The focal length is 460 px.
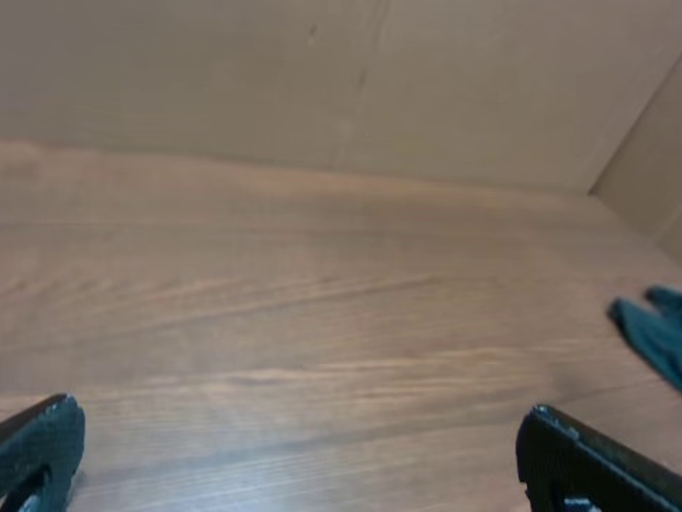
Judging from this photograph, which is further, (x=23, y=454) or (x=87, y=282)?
(x=87, y=282)

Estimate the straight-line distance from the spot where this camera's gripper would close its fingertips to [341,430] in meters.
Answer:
0.340

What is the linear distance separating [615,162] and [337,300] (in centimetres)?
84.3

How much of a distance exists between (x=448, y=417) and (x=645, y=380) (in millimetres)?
326

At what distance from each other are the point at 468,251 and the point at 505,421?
295 mm

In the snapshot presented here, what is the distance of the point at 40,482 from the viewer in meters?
0.078

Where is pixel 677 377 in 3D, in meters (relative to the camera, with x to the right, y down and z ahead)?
(0.440, 0.160, 0.637)

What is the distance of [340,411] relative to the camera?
0.426 meters

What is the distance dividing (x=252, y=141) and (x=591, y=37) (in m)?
0.610

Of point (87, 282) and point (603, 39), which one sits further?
point (603, 39)

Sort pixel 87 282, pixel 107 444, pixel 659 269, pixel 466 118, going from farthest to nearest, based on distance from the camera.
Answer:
pixel 659 269 > pixel 466 118 > pixel 87 282 > pixel 107 444

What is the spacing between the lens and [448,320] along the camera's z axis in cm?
57.7

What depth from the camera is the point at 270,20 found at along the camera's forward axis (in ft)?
1.918

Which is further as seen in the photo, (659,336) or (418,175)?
(418,175)

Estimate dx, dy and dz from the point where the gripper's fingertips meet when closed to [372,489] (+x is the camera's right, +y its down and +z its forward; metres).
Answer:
(0.034, 0.158, 0.286)

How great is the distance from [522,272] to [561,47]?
1.300ft

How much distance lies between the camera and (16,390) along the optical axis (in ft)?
1.101

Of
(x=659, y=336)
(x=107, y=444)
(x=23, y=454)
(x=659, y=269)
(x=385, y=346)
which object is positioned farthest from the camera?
(x=659, y=269)

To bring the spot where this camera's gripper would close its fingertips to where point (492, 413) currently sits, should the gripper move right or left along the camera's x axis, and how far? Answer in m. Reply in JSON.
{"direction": "right", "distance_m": 0.164}

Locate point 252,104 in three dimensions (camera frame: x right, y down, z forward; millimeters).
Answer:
(-127, -215, 648)

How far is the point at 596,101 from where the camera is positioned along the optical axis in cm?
92.3

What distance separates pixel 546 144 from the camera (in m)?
0.942

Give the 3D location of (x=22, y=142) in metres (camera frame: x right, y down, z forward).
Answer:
(-0.407, -0.144, 0.555)

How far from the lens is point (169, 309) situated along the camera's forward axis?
0.444m

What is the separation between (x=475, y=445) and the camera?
0.451 m

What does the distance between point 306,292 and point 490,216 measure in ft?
1.442

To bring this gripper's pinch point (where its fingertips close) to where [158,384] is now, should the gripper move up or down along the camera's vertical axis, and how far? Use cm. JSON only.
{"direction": "down", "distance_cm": 7.6}
